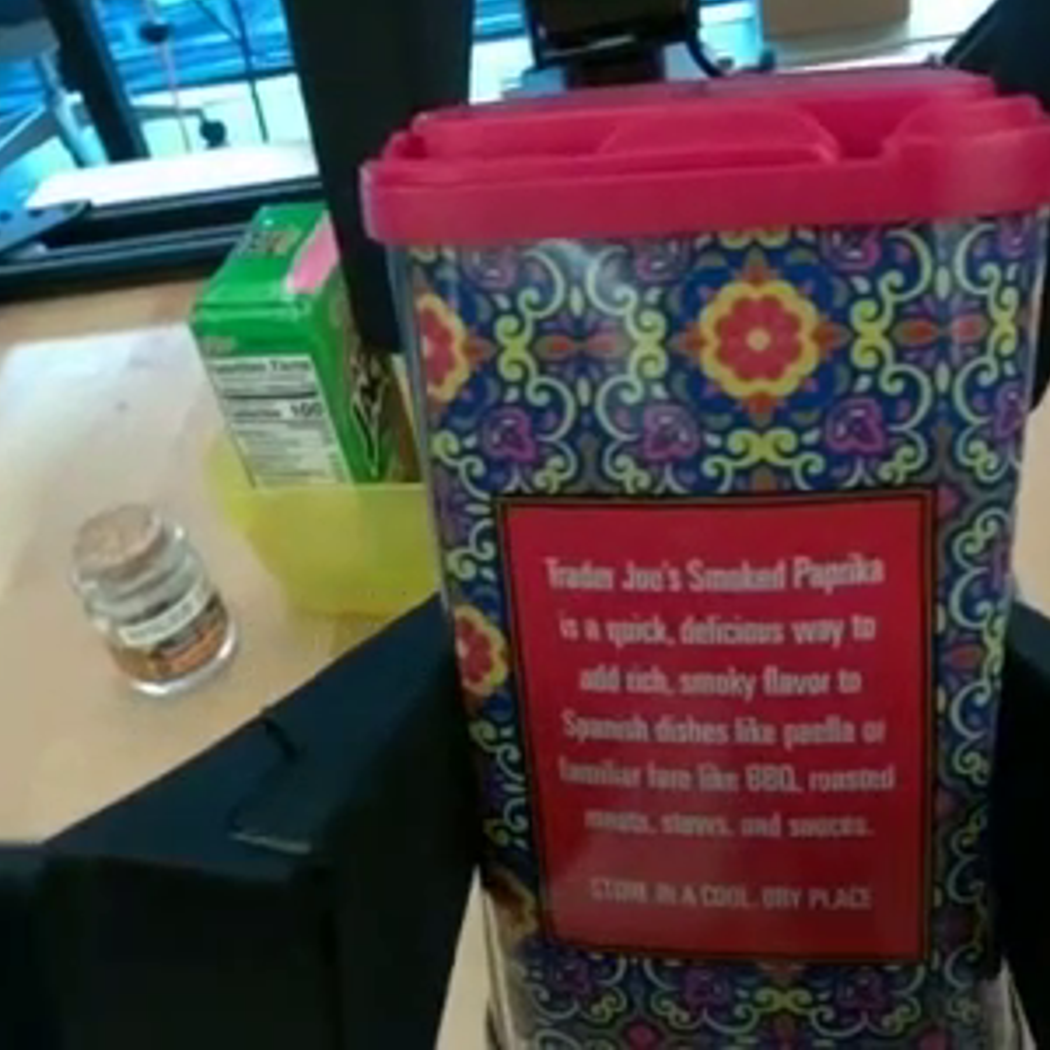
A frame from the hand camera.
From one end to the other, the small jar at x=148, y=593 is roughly 6.6 cm.
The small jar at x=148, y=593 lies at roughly 36.7 cm from the camera.
